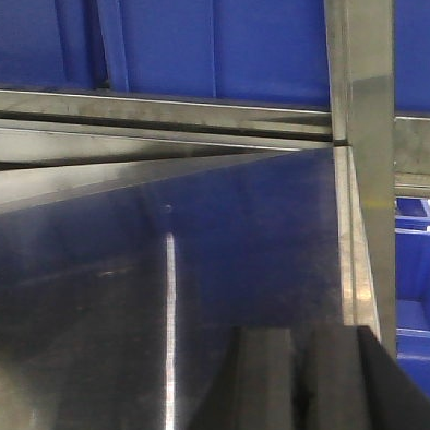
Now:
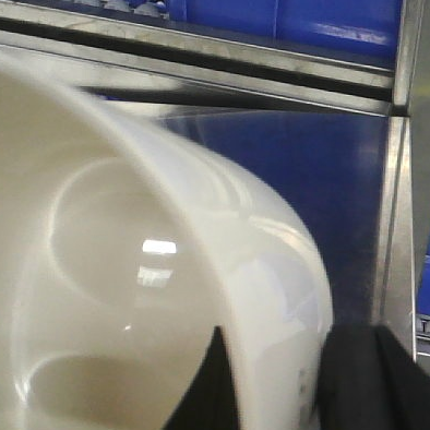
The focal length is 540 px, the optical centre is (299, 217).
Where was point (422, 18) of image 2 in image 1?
[347, 49]
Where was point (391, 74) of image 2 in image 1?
[329, 117]
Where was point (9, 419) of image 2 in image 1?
out of view
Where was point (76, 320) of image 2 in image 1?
out of view
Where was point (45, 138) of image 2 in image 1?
out of view
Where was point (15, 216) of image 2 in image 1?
out of view
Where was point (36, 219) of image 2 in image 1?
out of view
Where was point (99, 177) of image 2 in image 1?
out of view
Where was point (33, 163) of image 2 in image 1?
out of view
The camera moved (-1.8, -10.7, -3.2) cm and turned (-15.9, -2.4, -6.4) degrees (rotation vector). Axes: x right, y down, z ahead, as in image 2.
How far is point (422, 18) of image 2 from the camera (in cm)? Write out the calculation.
Match in image 1: (347, 49)
Lens distortion: small
Without the rotation = (347, 49) rotated by (15.9, 2.4, 6.4) degrees = (409, -128)
Shift in y = -128 - 18 = -146 px
Pixels from centre = -128 - 217 = -345 px
Depth = (focal length * move down - pixels from centre * move ahead) / shift = (540 * (-10.7) - (-345) * (-3.2)) / (-146) = (-5778 - 1104) / (-146) = -6882 / (-146) = 47.1 cm
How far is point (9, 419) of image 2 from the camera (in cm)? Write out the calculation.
Match in image 1: out of view, so can't triangulate
Estimated depth: about 15.9 cm
